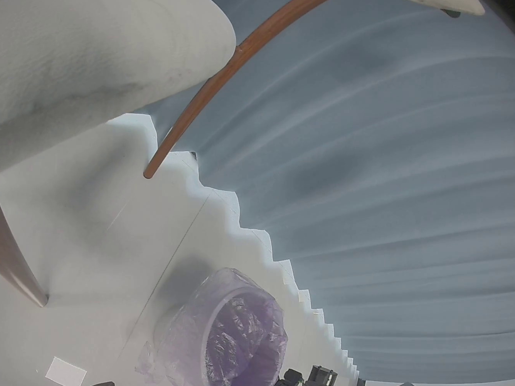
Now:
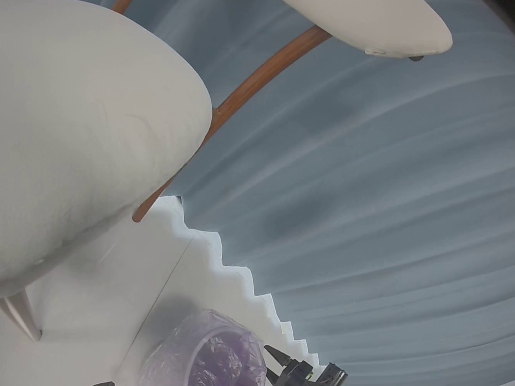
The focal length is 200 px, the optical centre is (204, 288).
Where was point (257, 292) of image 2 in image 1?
[275, 257]
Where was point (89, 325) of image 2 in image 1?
[99, 288]
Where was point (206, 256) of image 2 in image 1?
[222, 217]
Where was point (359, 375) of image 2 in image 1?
[376, 351]
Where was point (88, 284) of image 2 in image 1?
[97, 245]
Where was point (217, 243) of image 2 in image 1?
[235, 203]
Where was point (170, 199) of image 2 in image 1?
[184, 155]
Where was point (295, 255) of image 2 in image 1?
[318, 218]
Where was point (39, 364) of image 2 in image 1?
[48, 330]
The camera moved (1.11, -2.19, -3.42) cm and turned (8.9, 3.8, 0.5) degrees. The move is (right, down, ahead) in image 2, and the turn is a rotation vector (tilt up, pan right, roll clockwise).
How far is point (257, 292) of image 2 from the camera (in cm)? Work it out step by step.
Match in image 1: (275, 257)
Lens distortion: small
Corrected for the turn = (275, 257) rotated by (-8.9, -3.8, -0.5) degrees = (259, 288)
Parallax in y = 288 - 292 = -4 px, too small to triangulate
Depth ≈ 82.3 cm
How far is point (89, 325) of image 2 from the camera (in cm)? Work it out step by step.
Match in image 1: (99, 288)
Lens distortion: too large to triangulate
Depth ≈ 43.3 cm
